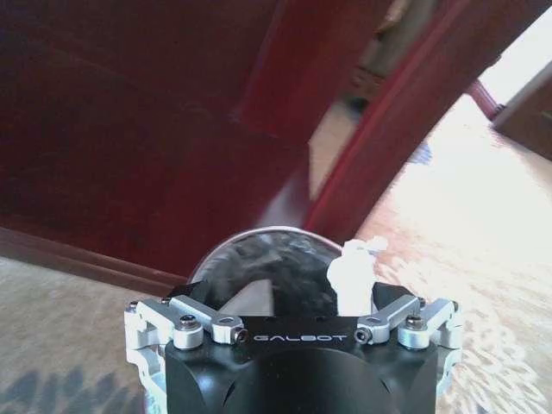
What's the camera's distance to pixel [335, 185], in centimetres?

41.7 cm

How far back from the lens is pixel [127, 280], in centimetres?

50.8 cm

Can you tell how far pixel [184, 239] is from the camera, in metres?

0.540 m

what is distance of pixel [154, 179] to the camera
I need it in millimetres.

590 mm

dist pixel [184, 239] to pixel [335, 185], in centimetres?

26.3 cm

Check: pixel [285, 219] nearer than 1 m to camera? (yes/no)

yes

